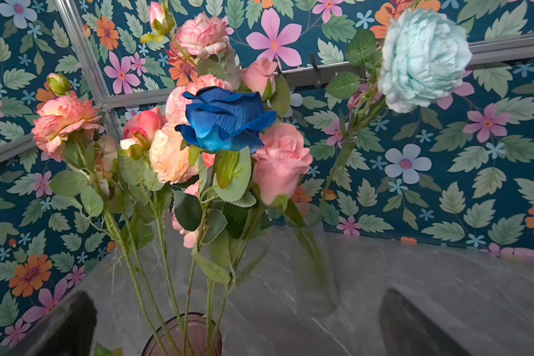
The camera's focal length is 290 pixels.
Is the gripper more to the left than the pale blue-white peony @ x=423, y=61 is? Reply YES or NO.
YES
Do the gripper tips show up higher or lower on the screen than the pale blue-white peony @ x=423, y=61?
In the image, the gripper tips appear lower than the pale blue-white peony @ x=423, y=61.
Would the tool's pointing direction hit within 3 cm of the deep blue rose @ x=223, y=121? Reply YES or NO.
YES
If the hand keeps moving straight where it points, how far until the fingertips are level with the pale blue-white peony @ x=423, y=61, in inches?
About 6.4 in, forward only.
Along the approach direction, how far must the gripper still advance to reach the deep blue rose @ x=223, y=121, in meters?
Roughly 0.113 m.
